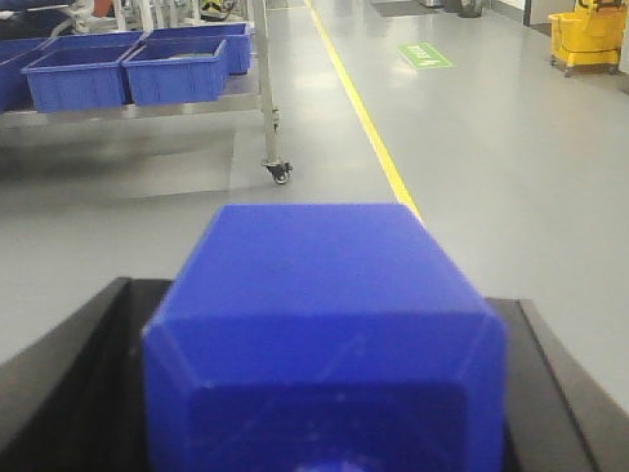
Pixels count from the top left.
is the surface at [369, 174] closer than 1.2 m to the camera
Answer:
No
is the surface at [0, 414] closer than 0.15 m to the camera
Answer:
Yes
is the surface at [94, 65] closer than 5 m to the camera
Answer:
Yes
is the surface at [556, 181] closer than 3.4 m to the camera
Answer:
Yes
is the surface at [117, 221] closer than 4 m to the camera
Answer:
Yes
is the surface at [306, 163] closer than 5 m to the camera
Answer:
Yes
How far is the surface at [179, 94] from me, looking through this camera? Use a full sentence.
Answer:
Judging by eye, the surface at [179, 94] is 2.26 m from the camera.
